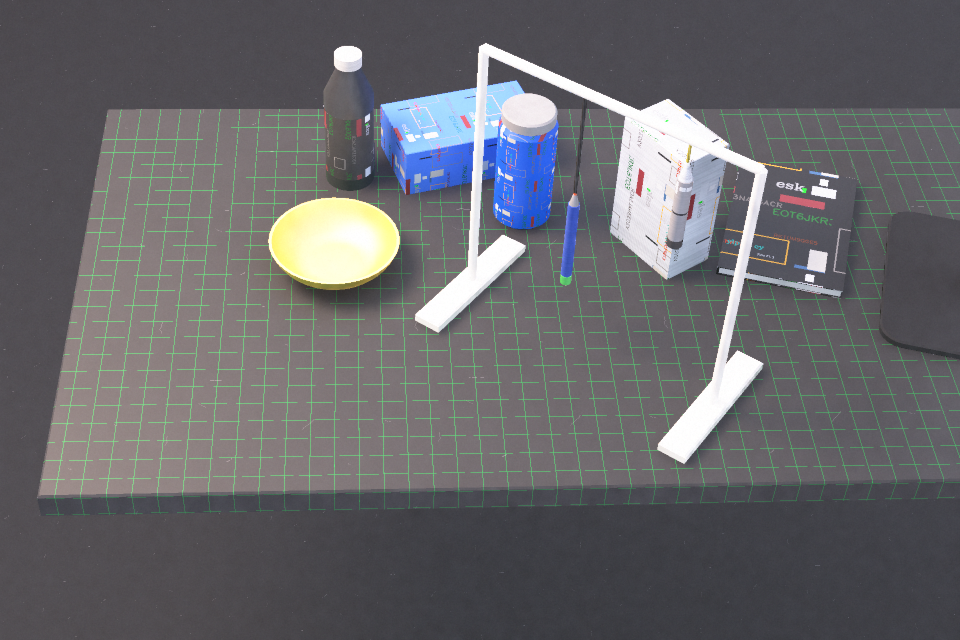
Operator: Of the two, the jar at <525, 161> and the marker at <680, 208>, which one is farther back?
[a] the marker
[b] the jar
Robot: [b]
Operator: How far off is the point at <463, 495> from whoever took this picture?
[a] 1.5 meters
[b] 3.1 meters
[c] 0.7 meters
[d] 0.3 meters
Robot: [a]
Operator: is the box at <441, 137> closer than 4.4 meters to the camera
[a] Yes
[b] No
Robot: [a]
Operator: So how far away from us is the point at <781, 171> in this picture?
[a] 3.2 meters
[b] 5.7 meters
[c] 1.8 meters
Robot: [c]
Operator: Where along the depth axis is the point at <645, 255>, counting from the camera?
[a] 1.7 meters
[b] 2.4 meters
[c] 4.9 meters
[d] 3.4 meters
Robot: [a]
Operator: I'm wondering how far the jar at <525, 161> is from the marker at <680, 208>.
[a] 0.3 meters
[b] 0.9 meters
[c] 0.5 meters
[d] 0.2 meters
Robot: [a]
